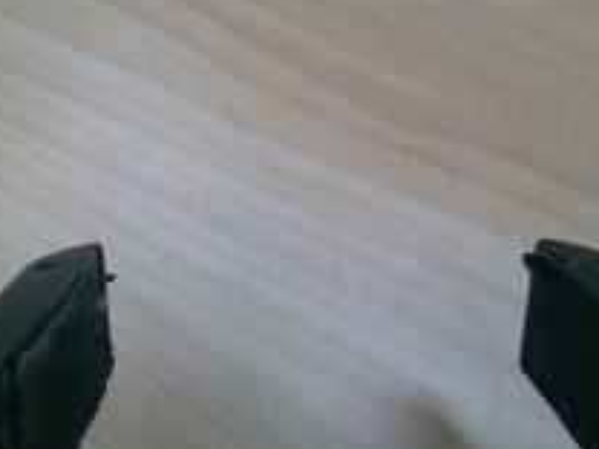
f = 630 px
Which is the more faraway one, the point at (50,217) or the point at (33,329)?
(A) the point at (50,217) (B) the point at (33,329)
(A) the point at (50,217)
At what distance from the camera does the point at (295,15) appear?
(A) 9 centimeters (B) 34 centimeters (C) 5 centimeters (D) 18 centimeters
(D) 18 centimeters
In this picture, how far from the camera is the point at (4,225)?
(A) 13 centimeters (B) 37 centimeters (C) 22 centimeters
(A) 13 centimeters
